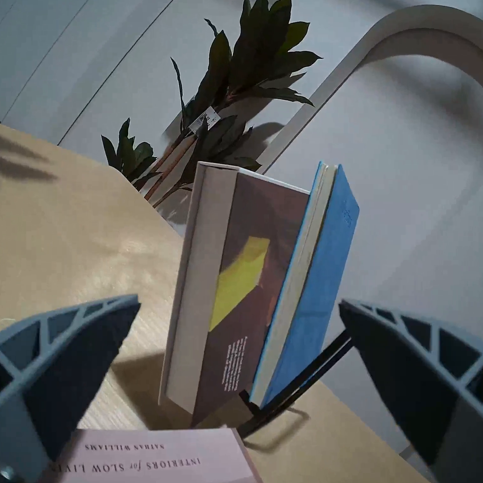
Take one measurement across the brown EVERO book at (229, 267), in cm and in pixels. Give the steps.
True span: about 15.0 cm
Edge pixels: (191, 412), (255, 173)
Apparent span = sqrt((255 - 191)^2 + (412 - 173)^2) = 247 px
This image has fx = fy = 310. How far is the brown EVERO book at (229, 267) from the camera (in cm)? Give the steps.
Distance from the camera = focal length * true span / apparent span = 310 * 15.0 / 247 = 18.8 cm
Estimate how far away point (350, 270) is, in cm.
139.8
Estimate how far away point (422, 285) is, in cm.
114.5
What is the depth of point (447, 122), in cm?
134.8
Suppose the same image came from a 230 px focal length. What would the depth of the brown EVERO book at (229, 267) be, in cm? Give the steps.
Distance from the camera = focal length * true span / apparent span = 230 * 15.0 / 247 = 14.0 cm
